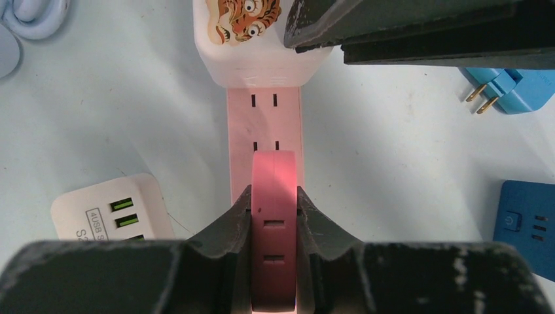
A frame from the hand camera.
Is the plug at (525, 230) left or right of the robot hand? Tell me briefly.

Relative to the gripper, the plug at (525, 230) is on the right.

Left of the end effector or right of it, where's the small white cube adapter at (112, 210)? Tell me briefly.

The small white cube adapter at (112, 210) lies to the gripper's left.

